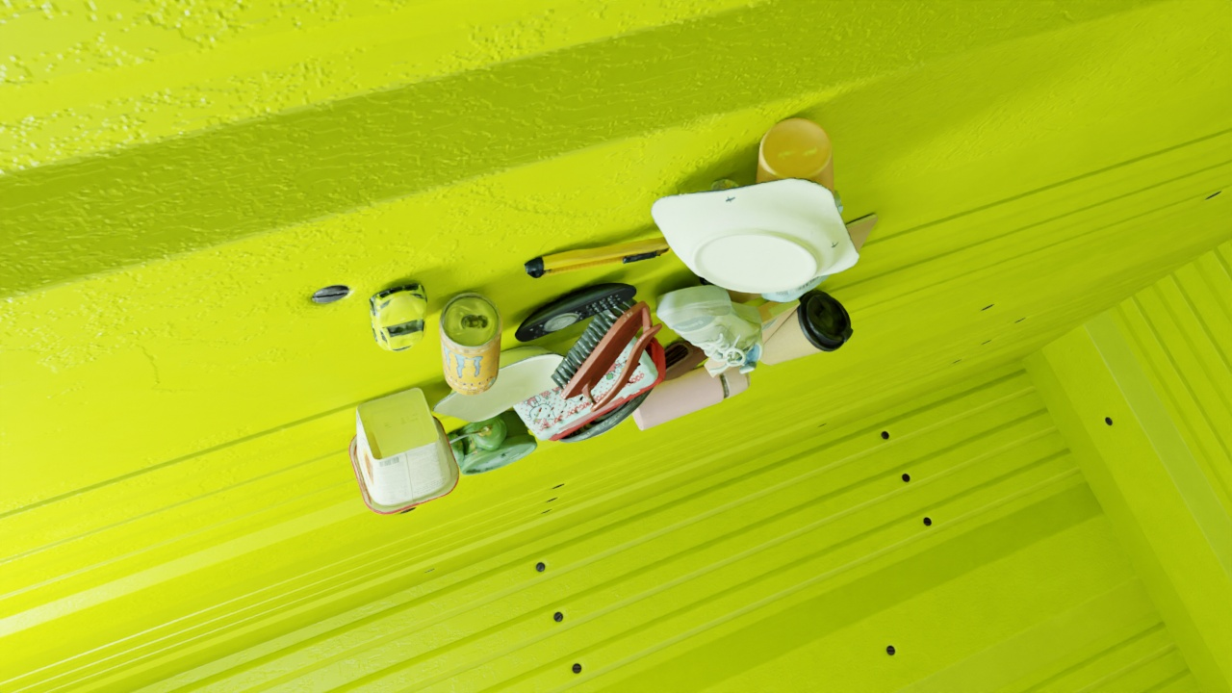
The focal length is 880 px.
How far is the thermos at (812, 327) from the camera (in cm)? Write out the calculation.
Edge pixels: (763, 341), (851, 321)
True span across the view ≈ 13.3 cm
Span in the image = √((851 − 763)² + (341 − 321)²) = 90 px
Distance from the camera = focal length × true span / span in the image = 880 × 13.3 / 90 = 130.0 cm
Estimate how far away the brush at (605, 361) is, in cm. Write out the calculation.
Edge pixels: (647, 304), (564, 399)
True span across the view ≈ 14.2 cm
Span in the image = √((647 − 564)² + (399 − 304)²) = 126 px
Distance from the camera = focal length × true span / span in the image = 880 × 14.2 / 126 = 99.2 cm
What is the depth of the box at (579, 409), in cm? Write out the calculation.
Edge pixels: (530, 431), (662, 356)
True span across the view ≈ 19.7 cm
Span in the image = √((662 − 530)² + (431 − 356)²) = 152 px
Distance from the camera = focal length × true span / span in the image = 880 × 19.7 / 152 = 114.1 cm
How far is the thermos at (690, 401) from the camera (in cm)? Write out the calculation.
Edge pixels: (633, 418), (748, 374)
True span across the view ≈ 20.2 cm
Span in the image = √((748 − 633)² + (418 − 374)²) = 123 px
Distance from the camera = focal length × true span / span in the image = 880 × 20.2 / 123 = 144.5 cm
